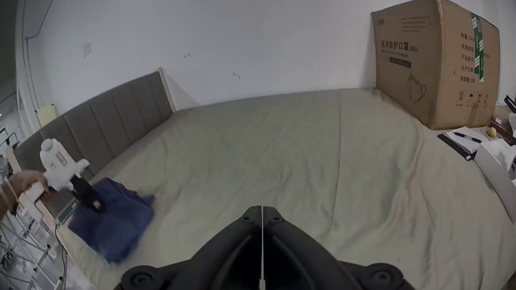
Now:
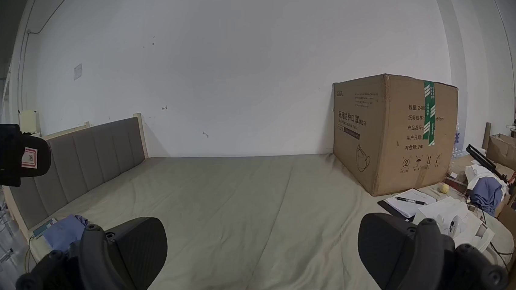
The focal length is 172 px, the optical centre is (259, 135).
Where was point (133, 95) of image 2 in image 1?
[150, 50]
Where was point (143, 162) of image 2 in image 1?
[172, 116]
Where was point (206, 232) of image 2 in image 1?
[261, 174]
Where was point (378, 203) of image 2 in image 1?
[438, 136]
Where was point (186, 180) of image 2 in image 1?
[223, 123]
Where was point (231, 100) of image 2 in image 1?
[261, 34]
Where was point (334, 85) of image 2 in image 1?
[372, 14]
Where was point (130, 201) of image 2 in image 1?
[162, 155]
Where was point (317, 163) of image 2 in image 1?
[363, 95]
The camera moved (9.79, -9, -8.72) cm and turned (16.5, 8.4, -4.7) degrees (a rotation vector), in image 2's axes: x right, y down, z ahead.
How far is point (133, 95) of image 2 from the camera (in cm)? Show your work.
Same point in image 1: (150, 50)
Lens distortion: too large to triangulate
Depth by eye: about 119.3 cm
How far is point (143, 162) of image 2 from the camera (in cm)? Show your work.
Same point in image 1: (172, 116)
Lens distortion: too large to triangulate
Depth by eye: about 115.2 cm
